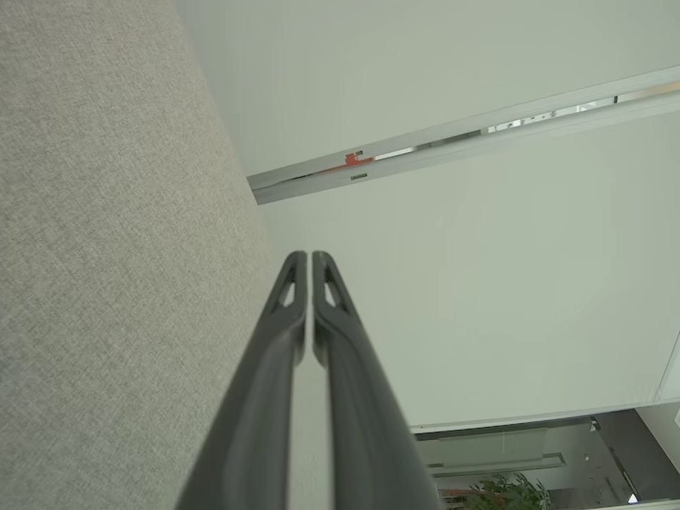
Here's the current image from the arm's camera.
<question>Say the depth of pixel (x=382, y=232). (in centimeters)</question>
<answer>roughly 82.5 centimeters</answer>
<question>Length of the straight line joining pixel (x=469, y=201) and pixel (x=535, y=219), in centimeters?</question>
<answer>roughly 15.6 centimeters</answer>
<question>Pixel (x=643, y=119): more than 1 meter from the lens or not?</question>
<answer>no</answer>
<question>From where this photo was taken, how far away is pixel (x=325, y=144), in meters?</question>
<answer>roughly 0.706 meters</answer>
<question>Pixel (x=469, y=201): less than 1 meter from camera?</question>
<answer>yes</answer>
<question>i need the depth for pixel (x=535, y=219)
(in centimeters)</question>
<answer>roughly 80.6 centimeters</answer>
